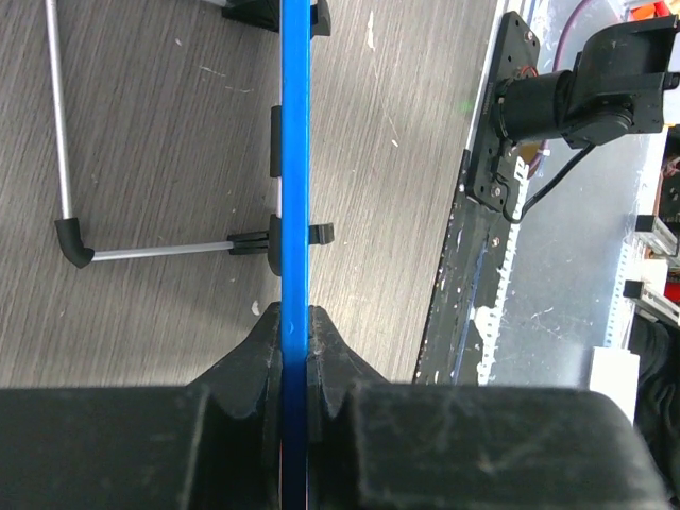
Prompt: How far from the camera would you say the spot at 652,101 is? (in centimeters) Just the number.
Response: 37.6

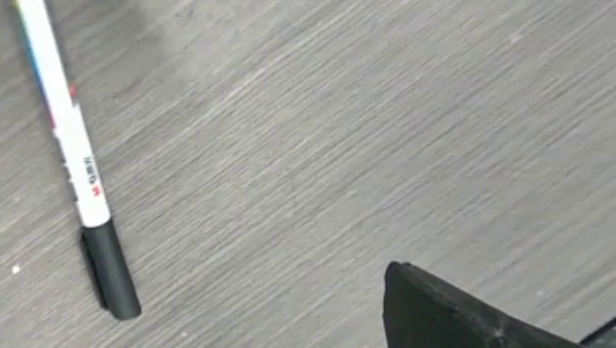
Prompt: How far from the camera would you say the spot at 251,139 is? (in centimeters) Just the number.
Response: 25.5

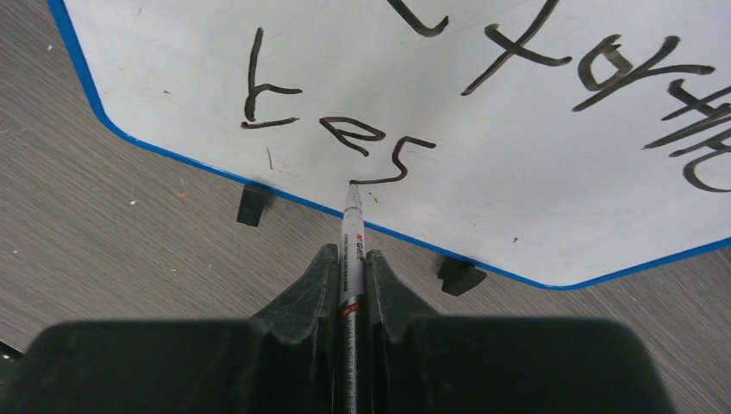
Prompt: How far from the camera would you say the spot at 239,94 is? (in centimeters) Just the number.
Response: 15.6

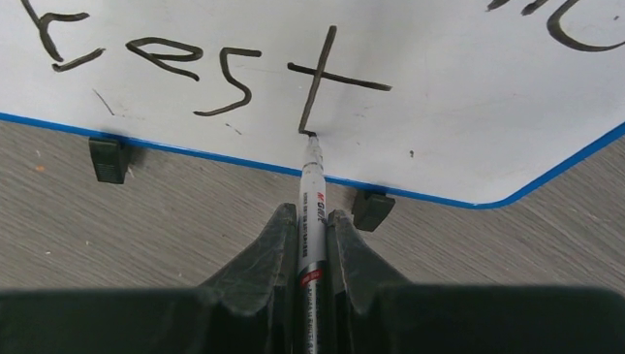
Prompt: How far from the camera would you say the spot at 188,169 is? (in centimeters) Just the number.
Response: 24.4

